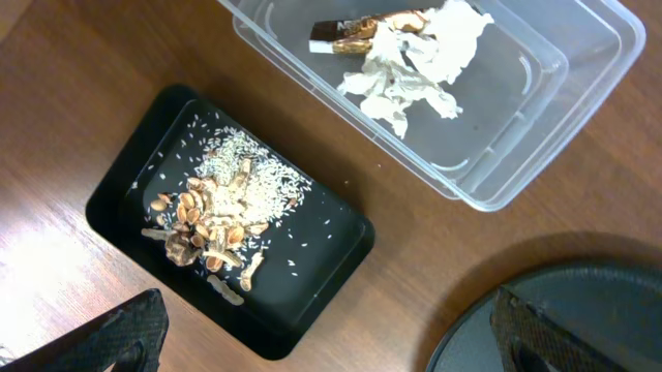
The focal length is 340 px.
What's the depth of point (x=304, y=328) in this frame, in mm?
360
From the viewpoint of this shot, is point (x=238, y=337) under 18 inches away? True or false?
True
